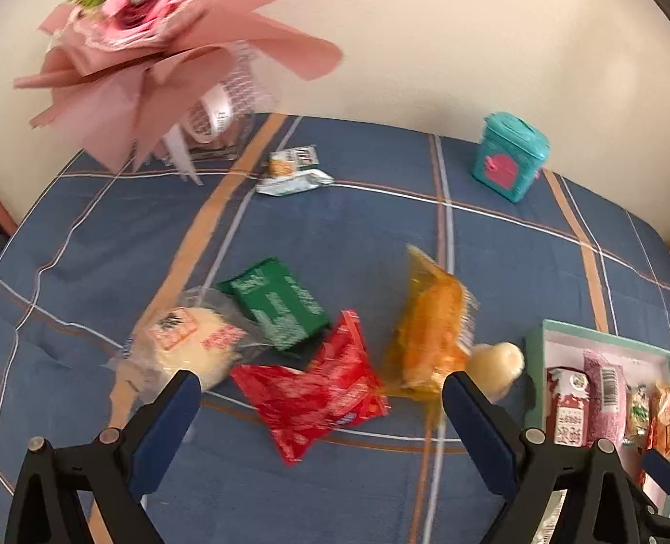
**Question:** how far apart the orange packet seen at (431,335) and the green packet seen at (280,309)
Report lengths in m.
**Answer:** approximately 0.099 metres

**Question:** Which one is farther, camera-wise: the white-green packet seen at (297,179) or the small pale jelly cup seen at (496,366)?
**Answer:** the white-green packet

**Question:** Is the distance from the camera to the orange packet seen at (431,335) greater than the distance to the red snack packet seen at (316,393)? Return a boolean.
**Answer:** true

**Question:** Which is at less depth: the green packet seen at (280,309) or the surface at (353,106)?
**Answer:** the green packet seen at (280,309)

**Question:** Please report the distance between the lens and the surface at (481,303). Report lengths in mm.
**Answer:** approximately 230 millimetres

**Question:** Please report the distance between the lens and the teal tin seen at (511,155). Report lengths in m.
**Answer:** approximately 0.274 metres

